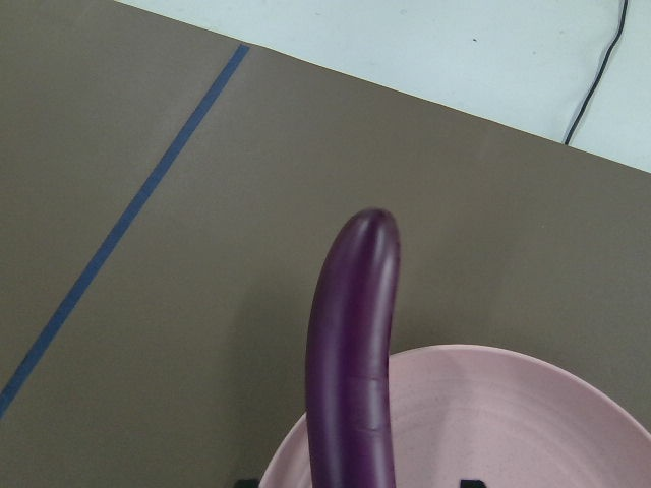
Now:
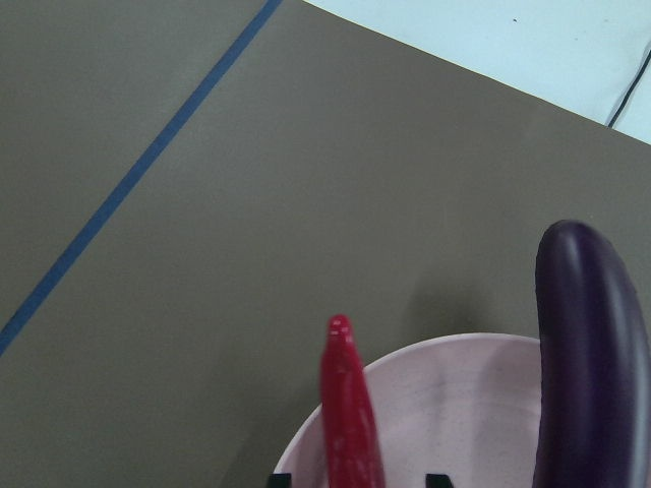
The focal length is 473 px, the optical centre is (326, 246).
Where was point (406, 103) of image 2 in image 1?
[366, 135]
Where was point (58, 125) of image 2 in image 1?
[53, 182]
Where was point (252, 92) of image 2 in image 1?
[226, 137]
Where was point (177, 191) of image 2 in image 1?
[163, 235]
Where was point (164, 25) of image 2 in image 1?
[143, 82]
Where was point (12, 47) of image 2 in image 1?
[8, 113]
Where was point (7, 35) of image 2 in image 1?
[2, 102]
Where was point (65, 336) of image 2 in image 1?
[71, 374]
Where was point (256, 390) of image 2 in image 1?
[244, 412]
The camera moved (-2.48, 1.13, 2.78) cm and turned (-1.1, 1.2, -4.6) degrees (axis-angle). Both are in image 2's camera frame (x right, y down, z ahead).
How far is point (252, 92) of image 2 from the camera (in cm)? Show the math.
Match in image 1: (226, 137)
Lens distortion: small
With the camera's turn undone = (226, 137) rotated by (1.1, -1.2, 4.6) degrees = (225, 119)
Shift in x = 225 - 252 = -27 px
Pixels from centre = 225 - 326 = -101 px
Depth = (focal length * move right - pixels from centre * move ahead) / shift = (473 * (-2.48) - (-101) * 2.78) / (-27) = (-1173.04 - (-280.78)) / (-27) = -892.26 / (-27) = 33.0 cm
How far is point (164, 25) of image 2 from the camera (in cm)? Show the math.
Match in image 1: (143, 82)
Lens distortion: small
With the camera's turn undone = (143, 82) rotated by (1.1, -1.2, 4.6) degrees = (145, 56)
Shift in y = 56 - 25 = 31 px
Pixels from centre = 56 - 246 = -190 px
Depth = (focal length * move down - pixels from centre * move ahead) / shift = (473 * 1.13 - (-190) * 2.78) / 31 = (534.49 - (-528.2)) / 31 = 1062.69 / 31 = 34.3 cm
